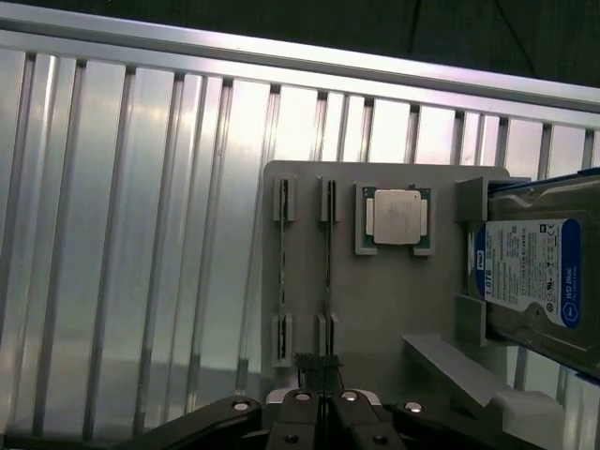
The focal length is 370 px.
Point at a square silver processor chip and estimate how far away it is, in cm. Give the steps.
Location: (397, 208)
Edges: (397, 189), (397, 244)
Apparent size = 244 - 189 = 55 px
True size ≈ 4.3 cm
Distance = focal length · true size / apparent size = 370 · 4.3 / 55 = 28.9 cm
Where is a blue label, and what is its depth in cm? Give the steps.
Location: (572, 230)
Edges: (570, 219), (570, 327)
Apparent size = 327 - 219 = 108 px
True size ≈ 5.8 cm
Distance = focal length · true size / apparent size = 370 · 5.8 / 108 = 19.9 cm
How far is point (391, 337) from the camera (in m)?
0.302
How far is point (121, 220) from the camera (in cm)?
29.9
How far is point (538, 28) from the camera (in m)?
1.216
